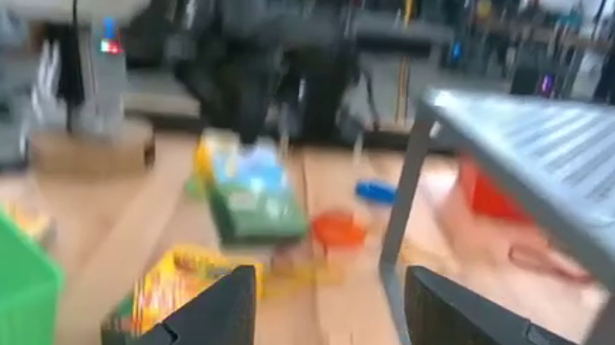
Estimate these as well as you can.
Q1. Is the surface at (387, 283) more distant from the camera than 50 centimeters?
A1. No.

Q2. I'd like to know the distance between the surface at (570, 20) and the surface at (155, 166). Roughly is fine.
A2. About 499 centimeters.

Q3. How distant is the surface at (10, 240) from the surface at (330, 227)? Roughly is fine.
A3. About 27 centimeters.

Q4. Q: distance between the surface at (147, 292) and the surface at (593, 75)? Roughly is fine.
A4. About 495 centimeters.

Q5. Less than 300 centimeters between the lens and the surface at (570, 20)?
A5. No.

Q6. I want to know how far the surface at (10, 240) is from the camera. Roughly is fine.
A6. About 29 centimeters.

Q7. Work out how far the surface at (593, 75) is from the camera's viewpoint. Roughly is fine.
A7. About 431 centimeters.

